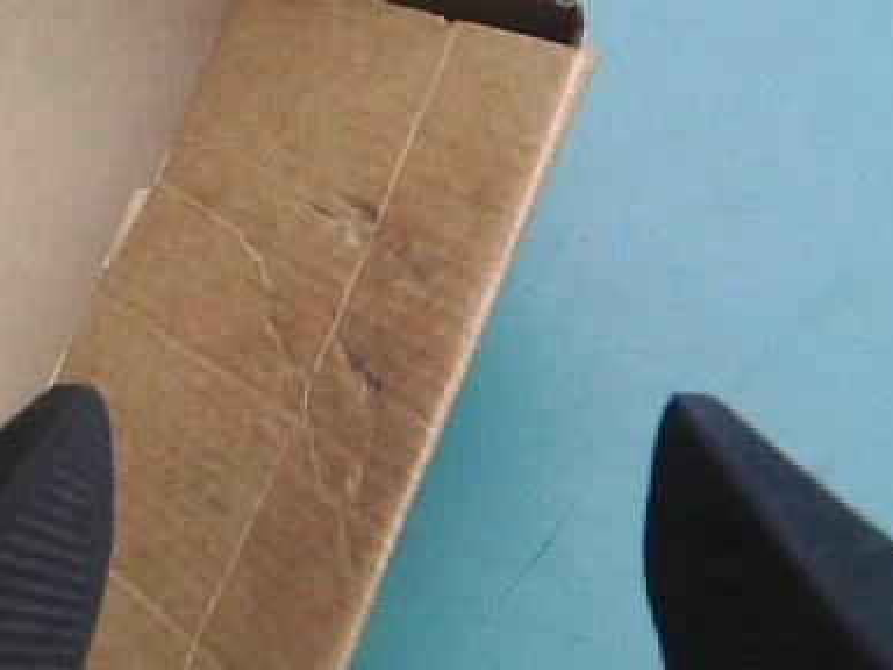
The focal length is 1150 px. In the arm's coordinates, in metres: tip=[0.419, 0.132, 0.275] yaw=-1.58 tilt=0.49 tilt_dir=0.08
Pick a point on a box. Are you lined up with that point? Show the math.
Box: at (26, 82)
Going straight down, the gripper lands at: (391, 408)
Gap right in the picture ≈ -0.105 m
Gap up in the picture ≈ 0.078 m
Picture right, in the arm's axes = (cos(yaw), sin(yaw)) = (cos(-1.58), sin(-1.58)) = (-0.009, -1.000)
Picture up, in the arm's axes = (-sin(yaw), cos(yaw)) = (1.000, -0.009)
Move = gap right × picture right + gap up × picture up = -0.105 × (-0.009, -1.000) + 0.078 × (1.000, -0.009) = (0.079, 0.104) m
New position = tip + move = (0.419, 0.132) + (0.079, 0.104) = (0.498, 0.236) m
Length of the move = √(0.079² + 0.104²) = 0.131 m
Lined up (within 0.02 m)? 0.131 ≥ 0.02, so no
